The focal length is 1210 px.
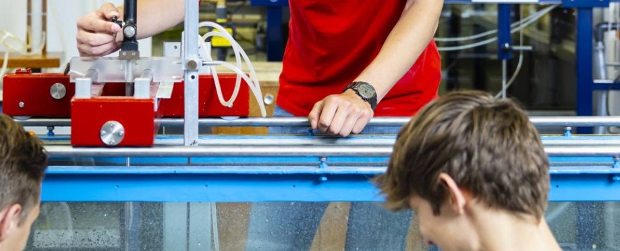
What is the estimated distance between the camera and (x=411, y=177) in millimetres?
1117

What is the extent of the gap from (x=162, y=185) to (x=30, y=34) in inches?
94.5

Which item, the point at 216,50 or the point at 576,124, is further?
the point at 216,50

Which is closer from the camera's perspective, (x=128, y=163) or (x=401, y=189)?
(x=401, y=189)

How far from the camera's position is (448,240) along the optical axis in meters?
1.11

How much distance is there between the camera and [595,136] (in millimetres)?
1653

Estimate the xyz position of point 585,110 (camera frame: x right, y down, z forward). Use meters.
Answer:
(0.92, -0.05, 4.12)

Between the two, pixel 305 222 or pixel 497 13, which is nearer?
pixel 305 222

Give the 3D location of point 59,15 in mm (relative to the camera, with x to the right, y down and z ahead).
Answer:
(-827, -365, 3985)

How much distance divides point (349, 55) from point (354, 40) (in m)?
0.03

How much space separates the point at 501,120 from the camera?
110 cm

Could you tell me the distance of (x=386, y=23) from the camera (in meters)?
1.97

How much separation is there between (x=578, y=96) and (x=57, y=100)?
277 centimetres

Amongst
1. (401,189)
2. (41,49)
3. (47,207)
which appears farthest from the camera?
(41,49)

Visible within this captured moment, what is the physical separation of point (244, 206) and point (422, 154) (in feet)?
1.60

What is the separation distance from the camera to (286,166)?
1535 millimetres

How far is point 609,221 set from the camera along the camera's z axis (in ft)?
5.18

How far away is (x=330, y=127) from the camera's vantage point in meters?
1.54

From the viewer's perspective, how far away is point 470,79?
16.4 ft

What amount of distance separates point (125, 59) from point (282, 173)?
24 cm

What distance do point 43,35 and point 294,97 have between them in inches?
74.3

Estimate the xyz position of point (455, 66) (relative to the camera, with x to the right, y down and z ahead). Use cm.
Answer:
(59, -24, 501)

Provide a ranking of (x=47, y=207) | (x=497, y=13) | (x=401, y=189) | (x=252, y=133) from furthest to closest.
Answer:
(x=497, y=13) > (x=252, y=133) > (x=47, y=207) > (x=401, y=189)
